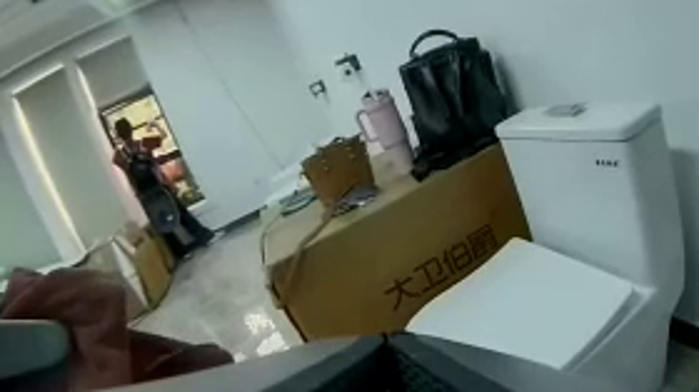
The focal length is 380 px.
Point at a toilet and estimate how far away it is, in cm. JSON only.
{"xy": [582, 295], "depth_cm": 63.3}
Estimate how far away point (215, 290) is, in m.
2.823
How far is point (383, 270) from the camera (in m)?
0.906
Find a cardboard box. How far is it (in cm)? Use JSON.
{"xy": [360, 275], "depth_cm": 88.5}
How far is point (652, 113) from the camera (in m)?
0.573
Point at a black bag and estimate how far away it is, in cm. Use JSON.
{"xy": [455, 88], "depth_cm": 100.1}
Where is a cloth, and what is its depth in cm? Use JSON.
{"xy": [88, 300], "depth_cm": 17.3}
